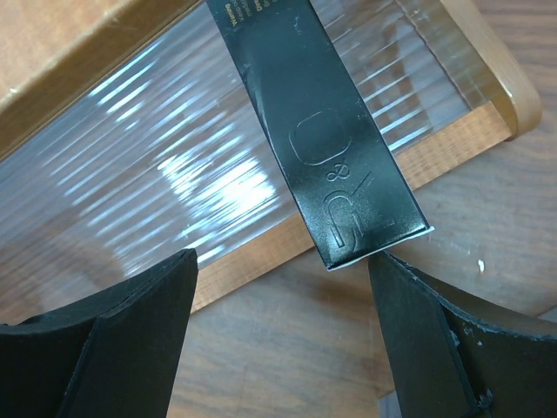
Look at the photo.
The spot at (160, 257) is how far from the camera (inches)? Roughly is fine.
9 inches
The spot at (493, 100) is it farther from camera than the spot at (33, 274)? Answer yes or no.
No
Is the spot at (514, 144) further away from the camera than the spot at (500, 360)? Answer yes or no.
Yes
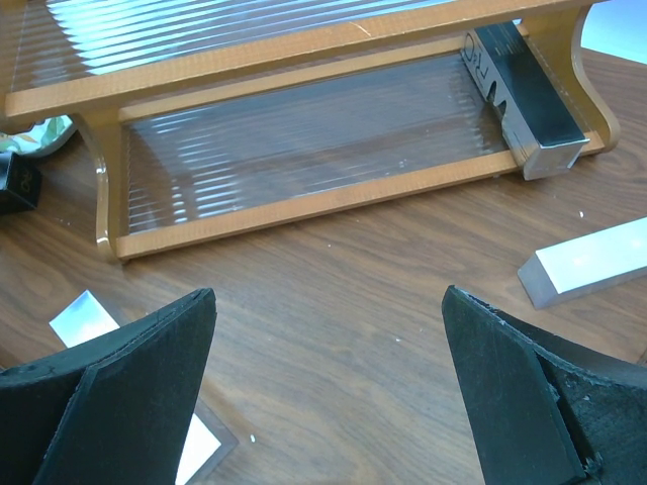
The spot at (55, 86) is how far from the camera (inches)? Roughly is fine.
10 inches
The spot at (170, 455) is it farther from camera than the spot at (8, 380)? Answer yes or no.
Yes
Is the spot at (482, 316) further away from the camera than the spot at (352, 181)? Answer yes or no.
No
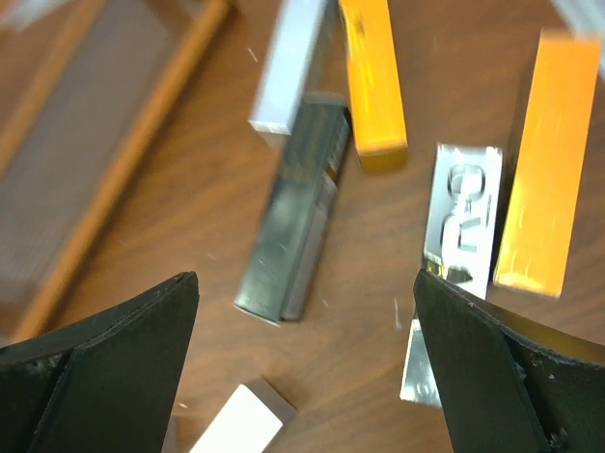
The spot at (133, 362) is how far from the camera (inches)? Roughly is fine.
4 inches
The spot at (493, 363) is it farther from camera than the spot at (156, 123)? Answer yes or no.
No
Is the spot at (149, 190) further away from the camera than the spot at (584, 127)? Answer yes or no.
Yes
